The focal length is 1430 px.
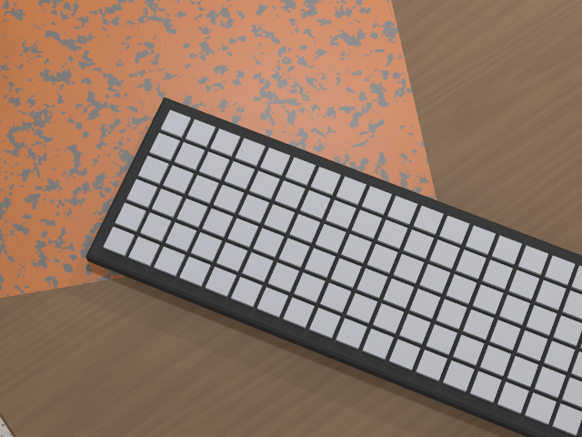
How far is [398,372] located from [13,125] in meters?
0.329

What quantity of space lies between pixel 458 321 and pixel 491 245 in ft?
0.199

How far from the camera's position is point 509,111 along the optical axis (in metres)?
1.028

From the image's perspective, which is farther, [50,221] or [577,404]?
[50,221]

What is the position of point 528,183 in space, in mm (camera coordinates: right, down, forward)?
(168, -25, 1009)

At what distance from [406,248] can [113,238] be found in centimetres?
20.1

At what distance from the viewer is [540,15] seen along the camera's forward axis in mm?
1056

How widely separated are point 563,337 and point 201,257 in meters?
0.249

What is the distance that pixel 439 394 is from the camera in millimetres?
942

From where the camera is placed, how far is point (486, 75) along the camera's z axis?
3.408ft

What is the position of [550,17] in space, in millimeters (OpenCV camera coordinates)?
(191, -148, 1055)

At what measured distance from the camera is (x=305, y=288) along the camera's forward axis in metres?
0.964

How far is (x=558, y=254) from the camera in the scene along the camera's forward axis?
975 millimetres

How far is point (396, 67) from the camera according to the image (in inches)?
40.99

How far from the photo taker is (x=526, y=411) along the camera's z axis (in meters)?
0.937

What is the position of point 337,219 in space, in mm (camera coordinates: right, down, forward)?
(32, 1, 982)

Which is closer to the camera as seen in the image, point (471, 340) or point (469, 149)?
point (471, 340)

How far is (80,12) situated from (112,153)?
11.7 cm

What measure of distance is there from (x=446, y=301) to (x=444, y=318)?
0.012 m

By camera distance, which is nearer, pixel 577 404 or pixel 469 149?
pixel 577 404

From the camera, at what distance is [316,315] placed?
958 mm
